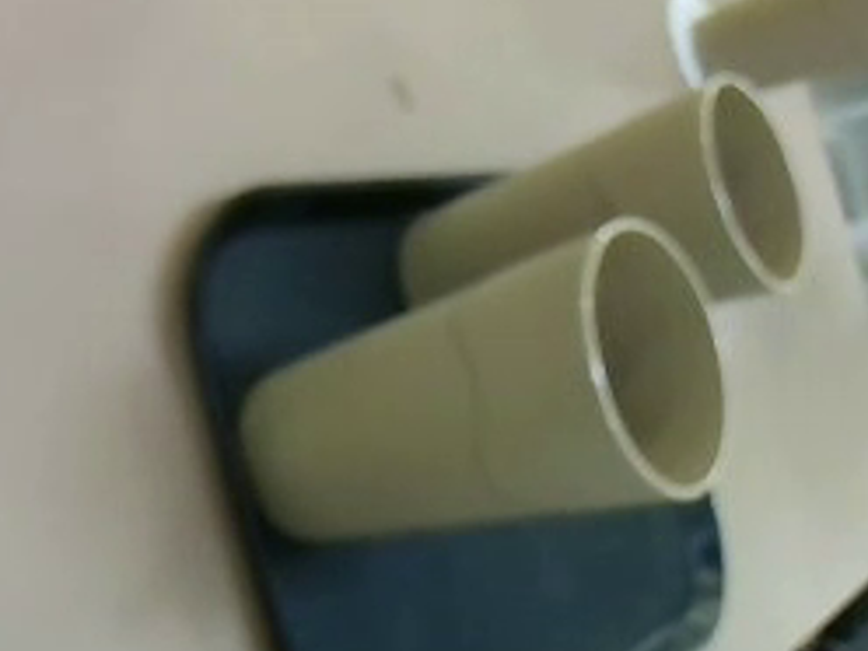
### Can I get the width of the cup seen at column 558, row 390? Roughly is fine. Don't use digits.
Seven centimetres

### Tell me how far into the scene the cup seen at column 558, row 390 sits, measured from the camera. Roughly is fine. Don't use digits.
Thirty-five centimetres

### how long the cup seen at column 558, row 390 in real life
Roughly is fine. Don't use digits.
Sixteen centimetres

